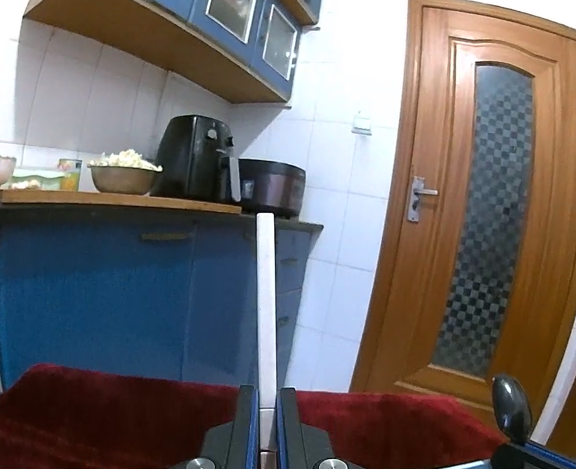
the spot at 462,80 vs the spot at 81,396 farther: The spot at 462,80.
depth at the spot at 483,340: 1.24 m.
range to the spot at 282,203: 1.34 m.
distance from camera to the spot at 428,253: 1.33 m.
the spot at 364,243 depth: 1.43 m.
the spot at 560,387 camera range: 1.05 m.
